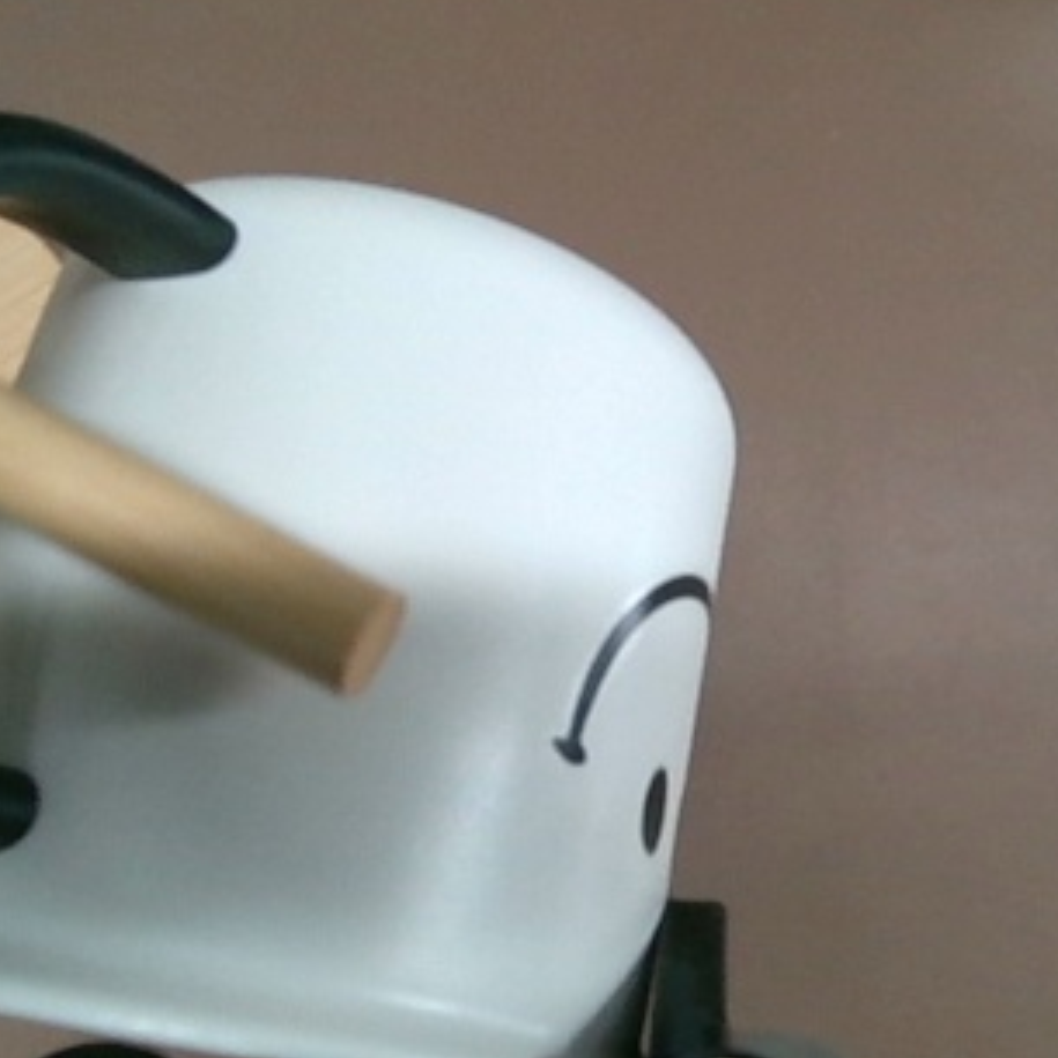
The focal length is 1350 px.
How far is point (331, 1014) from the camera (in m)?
0.109
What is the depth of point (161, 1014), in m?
0.104
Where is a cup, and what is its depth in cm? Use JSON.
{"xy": [404, 882], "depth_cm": 11.5}
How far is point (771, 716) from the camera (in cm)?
49.1
